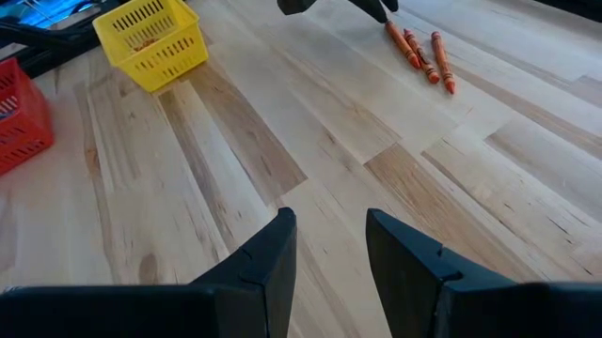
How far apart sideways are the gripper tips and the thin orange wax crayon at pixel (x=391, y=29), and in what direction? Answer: right 0.085 metres
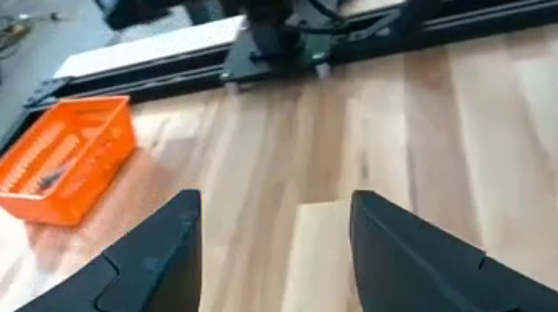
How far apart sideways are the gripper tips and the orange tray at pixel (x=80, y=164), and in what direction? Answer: left 0.163 metres
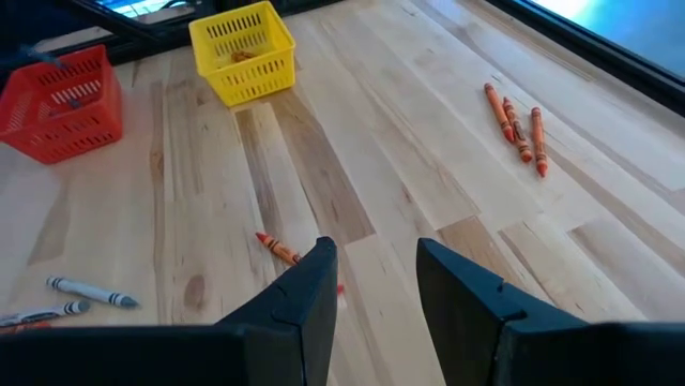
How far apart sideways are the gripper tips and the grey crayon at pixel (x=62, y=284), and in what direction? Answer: left 0.251 metres
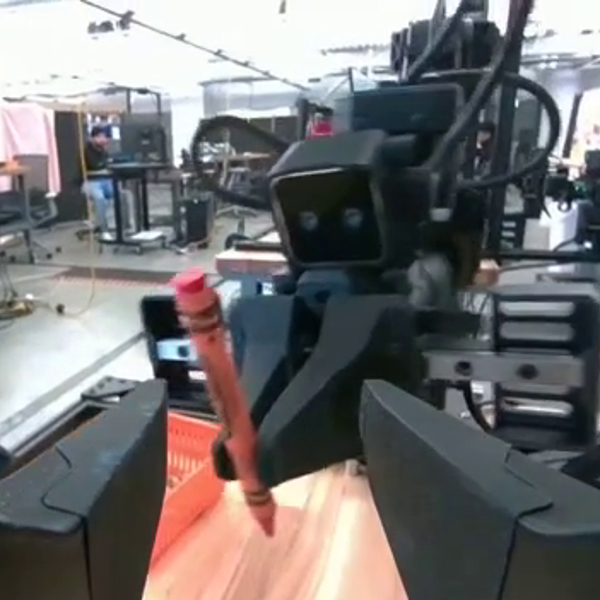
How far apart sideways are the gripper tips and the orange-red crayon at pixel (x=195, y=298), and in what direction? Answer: left 0.016 metres
